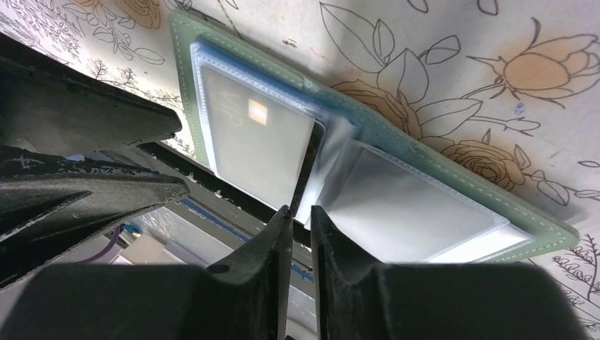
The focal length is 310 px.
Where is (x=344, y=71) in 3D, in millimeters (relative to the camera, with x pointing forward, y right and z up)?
(99, 14, 33)

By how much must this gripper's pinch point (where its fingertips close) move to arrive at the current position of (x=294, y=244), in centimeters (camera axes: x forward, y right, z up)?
(9.2, -0.6, -3.7)

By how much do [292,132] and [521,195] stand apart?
0.082 m

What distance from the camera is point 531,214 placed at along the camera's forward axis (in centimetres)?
9.6

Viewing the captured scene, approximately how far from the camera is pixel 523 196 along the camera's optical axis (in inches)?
3.97

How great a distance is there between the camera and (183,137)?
0.652 ft

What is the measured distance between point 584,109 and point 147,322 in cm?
9.9

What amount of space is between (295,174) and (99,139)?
0.300ft

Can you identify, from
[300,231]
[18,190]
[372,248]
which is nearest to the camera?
[18,190]

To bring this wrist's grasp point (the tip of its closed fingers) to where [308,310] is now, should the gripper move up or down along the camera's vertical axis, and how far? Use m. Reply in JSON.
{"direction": "down", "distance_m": 0.160}

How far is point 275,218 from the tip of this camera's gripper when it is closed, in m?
0.026

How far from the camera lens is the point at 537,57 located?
0.070 m

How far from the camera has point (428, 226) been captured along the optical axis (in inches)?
4.75

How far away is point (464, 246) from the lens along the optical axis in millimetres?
119

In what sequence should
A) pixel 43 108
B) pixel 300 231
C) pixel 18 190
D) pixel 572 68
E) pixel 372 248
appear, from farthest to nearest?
pixel 300 231 → pixel 372 248 → pixel 43 108 → pixel 18 190 → pixel 572 68

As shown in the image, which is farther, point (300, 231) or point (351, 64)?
point (300, 231)

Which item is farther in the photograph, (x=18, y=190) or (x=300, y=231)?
(x=300, y=231)

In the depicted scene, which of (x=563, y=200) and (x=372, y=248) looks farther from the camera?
(x=372, y=248)

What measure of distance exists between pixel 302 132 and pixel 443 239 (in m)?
0.071

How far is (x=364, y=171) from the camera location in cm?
11.7

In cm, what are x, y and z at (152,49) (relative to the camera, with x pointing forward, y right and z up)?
(14.3, -7.1, 5.8)

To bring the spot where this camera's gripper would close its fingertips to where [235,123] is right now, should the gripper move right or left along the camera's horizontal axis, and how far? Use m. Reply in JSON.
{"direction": "left", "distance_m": 0.029}

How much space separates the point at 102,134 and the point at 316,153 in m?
0.098

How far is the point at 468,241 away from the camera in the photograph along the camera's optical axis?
115mm

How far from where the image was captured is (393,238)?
0.140m

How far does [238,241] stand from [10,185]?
0.228 meters

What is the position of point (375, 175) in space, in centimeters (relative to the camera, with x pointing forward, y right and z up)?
(11.5, 2.7, -0.1)
